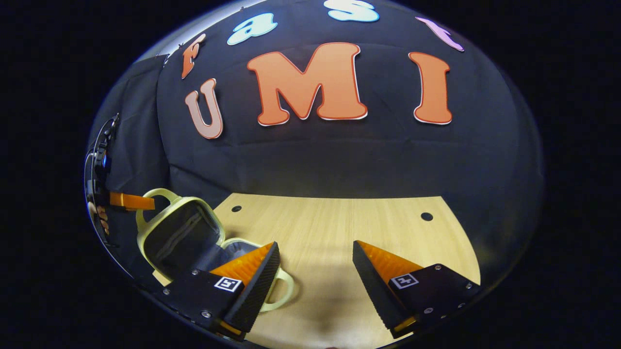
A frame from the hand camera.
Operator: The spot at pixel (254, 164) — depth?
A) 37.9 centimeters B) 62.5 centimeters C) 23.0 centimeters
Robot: B) 62.5 centimeters
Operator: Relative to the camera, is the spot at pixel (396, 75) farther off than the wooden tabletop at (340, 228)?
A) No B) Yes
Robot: A) No
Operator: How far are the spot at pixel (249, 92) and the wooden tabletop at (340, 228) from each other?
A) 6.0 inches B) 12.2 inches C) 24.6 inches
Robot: C) 24.6 inches
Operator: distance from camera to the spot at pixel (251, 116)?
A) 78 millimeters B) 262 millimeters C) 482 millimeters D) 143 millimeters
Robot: C) 482 millimeters
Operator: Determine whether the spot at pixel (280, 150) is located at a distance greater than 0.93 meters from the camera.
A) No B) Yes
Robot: A) No
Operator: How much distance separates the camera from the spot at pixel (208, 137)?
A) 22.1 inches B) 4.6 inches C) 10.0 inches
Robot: A) 22.1 inches
